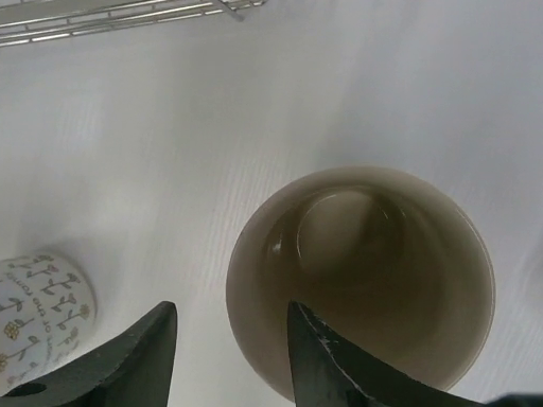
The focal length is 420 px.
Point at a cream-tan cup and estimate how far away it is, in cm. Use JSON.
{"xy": [366, 245], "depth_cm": 27.2}
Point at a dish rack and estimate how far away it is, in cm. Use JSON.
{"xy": [11, 17], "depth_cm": 18.7}
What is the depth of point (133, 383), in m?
0.086
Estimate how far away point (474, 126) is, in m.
0.249
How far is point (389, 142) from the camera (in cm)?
26.0
